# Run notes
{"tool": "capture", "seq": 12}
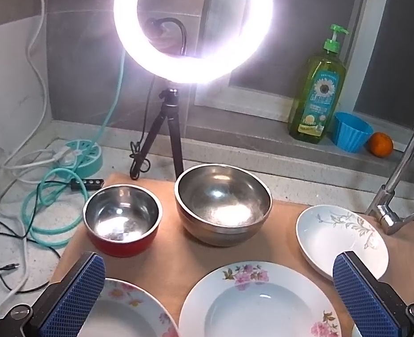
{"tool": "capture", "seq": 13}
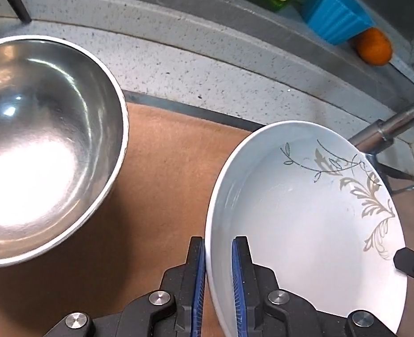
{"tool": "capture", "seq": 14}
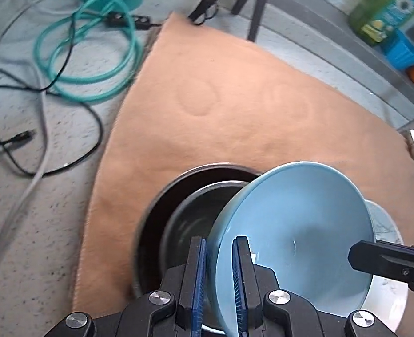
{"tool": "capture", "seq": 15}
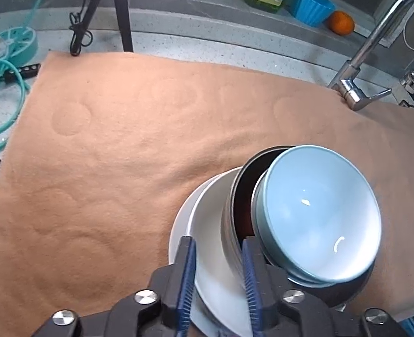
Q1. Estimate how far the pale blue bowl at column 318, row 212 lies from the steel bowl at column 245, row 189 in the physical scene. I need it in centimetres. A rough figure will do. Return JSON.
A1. {"result_cm": 6}

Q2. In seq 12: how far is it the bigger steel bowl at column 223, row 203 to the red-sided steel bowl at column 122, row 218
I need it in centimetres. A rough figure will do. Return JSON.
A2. {"result_cm": 16}

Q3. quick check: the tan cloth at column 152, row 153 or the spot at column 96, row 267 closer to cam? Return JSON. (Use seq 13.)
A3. {"result": "spot at column 96, row 267"}

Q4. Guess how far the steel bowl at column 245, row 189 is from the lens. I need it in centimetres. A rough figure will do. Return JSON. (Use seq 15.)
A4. {"result_cm": 20}

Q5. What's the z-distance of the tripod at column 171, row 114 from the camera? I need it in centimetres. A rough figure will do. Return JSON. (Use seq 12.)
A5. {"result_cm": 47}

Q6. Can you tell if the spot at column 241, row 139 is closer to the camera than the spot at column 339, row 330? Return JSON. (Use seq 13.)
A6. {"result": false}

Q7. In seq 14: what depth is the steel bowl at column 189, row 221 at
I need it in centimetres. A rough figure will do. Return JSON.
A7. {"result_cm": 18}

